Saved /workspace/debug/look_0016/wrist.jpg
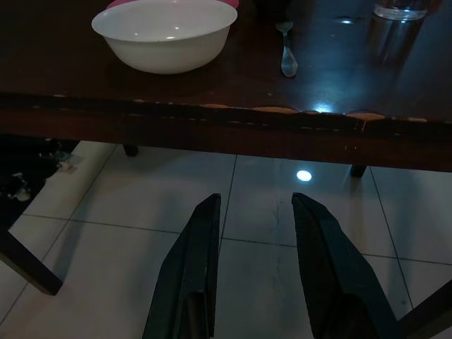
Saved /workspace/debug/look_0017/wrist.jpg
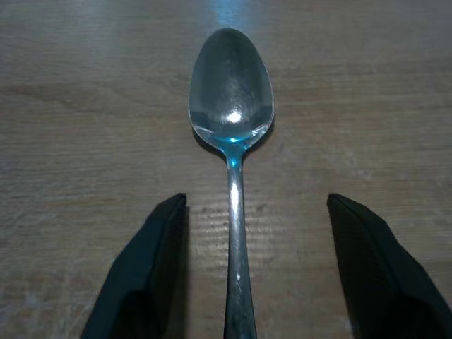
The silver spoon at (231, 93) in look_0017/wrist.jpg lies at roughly 0.12 metres from the camera.
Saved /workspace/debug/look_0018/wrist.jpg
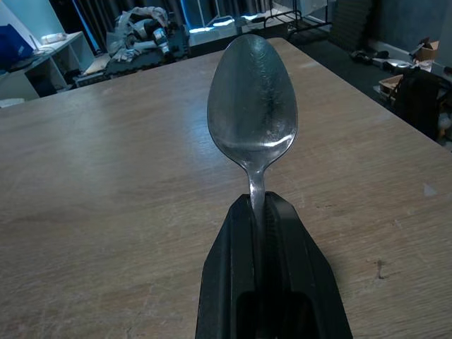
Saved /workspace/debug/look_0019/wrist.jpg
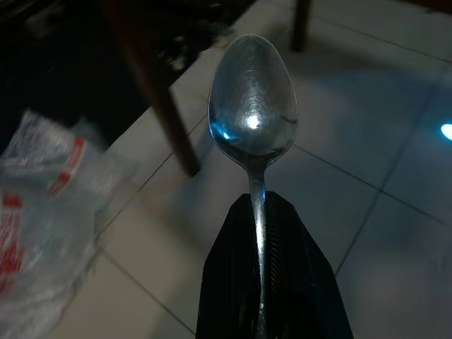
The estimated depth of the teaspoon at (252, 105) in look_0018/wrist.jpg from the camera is 0.12 metres.
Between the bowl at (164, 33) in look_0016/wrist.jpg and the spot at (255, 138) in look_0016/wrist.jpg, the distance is 0.20 metres.
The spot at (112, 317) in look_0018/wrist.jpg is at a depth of 0.17 metres.
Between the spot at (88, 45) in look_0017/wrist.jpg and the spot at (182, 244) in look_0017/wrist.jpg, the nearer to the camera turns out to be the spot at (182, 244) in look_0017/wrist.jpg.
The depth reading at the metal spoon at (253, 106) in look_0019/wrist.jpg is 0.12 metres.
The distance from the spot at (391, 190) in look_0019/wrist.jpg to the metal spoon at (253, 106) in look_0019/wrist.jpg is 0.81 metres.
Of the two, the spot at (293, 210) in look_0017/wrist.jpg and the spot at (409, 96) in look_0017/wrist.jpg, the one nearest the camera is the spot at (293, 210) in look_0017/wrist.jpg.
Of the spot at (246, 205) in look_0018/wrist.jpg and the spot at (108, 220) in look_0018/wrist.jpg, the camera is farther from the spot at (108, 220) in look_0018/wrist.jpg.
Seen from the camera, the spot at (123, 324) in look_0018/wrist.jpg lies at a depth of 0.17 metres.
